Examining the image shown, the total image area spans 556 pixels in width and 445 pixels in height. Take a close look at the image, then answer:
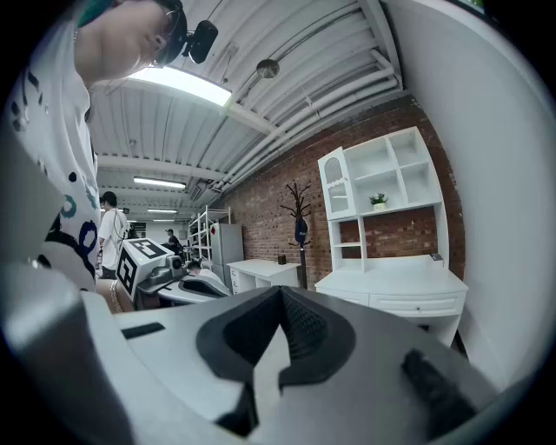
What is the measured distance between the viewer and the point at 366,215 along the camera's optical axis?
112.5 cm

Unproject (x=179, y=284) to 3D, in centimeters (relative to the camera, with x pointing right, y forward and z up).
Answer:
(-15.6, 16.3, -10.0)

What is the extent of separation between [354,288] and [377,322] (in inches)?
37.46

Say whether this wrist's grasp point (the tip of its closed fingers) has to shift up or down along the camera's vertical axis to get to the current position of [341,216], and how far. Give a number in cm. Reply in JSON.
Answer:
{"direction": "up", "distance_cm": 8.8}

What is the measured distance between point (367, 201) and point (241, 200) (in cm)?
263.6

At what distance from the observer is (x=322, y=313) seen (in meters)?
0.06

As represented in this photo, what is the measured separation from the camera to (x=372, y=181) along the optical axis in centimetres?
107.7

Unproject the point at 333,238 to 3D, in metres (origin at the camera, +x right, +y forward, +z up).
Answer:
(0.512, 1.205, -0.173)

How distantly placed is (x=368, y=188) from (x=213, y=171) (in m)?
3.33

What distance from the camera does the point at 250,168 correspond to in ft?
8.10

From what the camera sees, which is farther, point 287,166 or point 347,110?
point 287,166

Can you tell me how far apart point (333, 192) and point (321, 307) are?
127.4 cm

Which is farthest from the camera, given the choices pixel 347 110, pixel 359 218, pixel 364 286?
pixel 347 110

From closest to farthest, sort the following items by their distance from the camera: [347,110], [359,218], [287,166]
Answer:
[359,218], [347,110], [287,166]

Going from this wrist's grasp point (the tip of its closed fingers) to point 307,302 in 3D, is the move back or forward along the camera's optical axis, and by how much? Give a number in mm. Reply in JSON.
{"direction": "back", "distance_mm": 27}

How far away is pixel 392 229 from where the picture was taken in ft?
3.46

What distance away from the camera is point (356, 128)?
4.192 ft

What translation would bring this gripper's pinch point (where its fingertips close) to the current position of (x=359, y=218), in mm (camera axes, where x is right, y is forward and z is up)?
(699, 938, 71)

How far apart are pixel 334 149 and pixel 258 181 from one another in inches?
62.88

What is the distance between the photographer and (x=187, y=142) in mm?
1924

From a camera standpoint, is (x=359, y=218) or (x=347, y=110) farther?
(x=347, y=110)

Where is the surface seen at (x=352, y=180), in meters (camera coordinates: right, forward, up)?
(0.663, 1.087, 0.370)

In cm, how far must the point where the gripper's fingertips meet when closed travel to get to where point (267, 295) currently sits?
1.4

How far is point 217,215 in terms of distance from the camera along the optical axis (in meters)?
3.46

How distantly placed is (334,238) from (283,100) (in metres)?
1.91

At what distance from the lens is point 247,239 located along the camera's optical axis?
111.49 inches

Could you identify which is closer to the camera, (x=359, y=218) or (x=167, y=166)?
(x=359, y=218)
